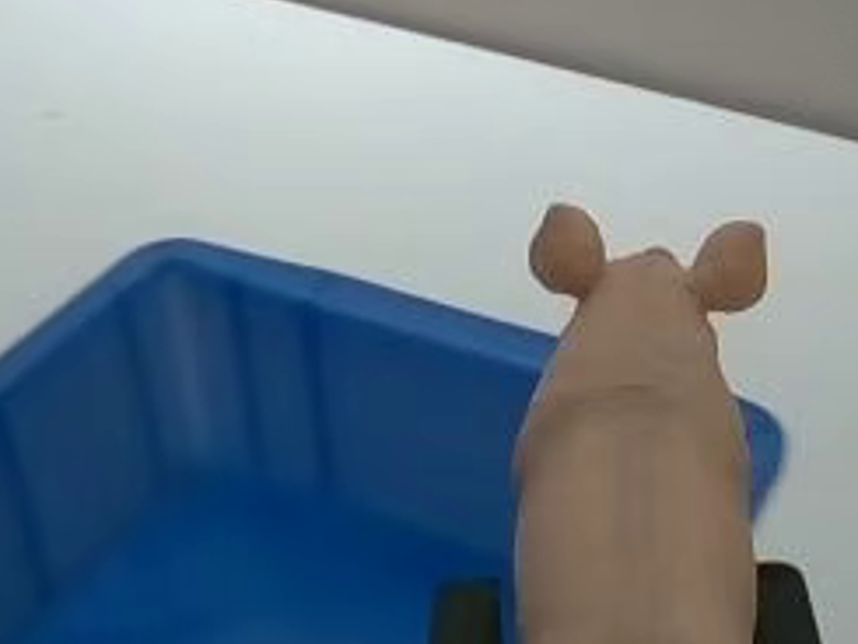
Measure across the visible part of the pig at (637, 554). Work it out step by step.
Physical size: about 2.7 cm
Opposite edges: (516, 554), (754, 554)
Size in pixels = 754 - 516 = 238 px
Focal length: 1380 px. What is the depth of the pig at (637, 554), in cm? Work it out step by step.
Distance from the camera = focal length * physical size / size in pixels = 1380 * 2.7 / 238 = 15.7 cm
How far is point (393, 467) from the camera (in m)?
0.364
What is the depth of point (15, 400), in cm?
32.0
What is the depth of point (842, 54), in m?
0.547
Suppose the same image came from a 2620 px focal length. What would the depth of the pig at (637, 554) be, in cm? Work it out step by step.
Distance from the camera = focal length * physical size / size in pixels = 2620 * 2.7 / 238 = 29.7 cm
